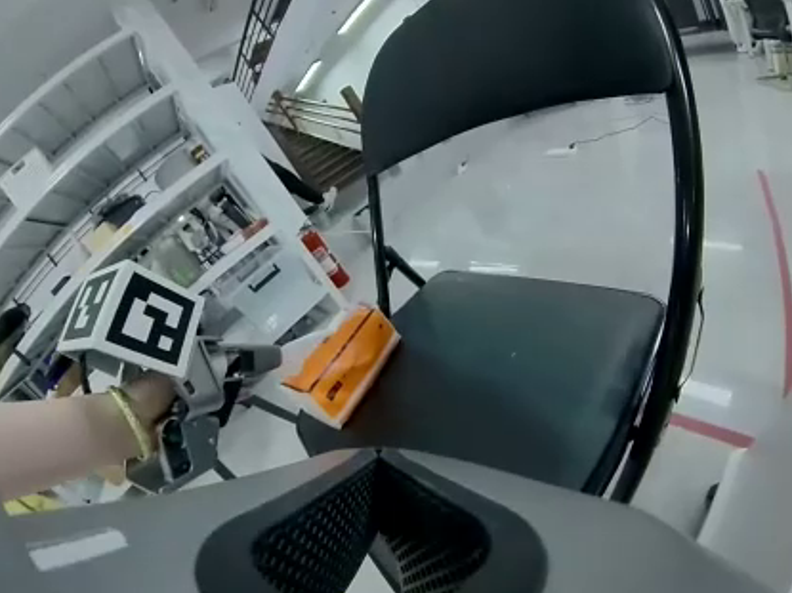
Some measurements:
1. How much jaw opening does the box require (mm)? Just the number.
88
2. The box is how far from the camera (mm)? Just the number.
357
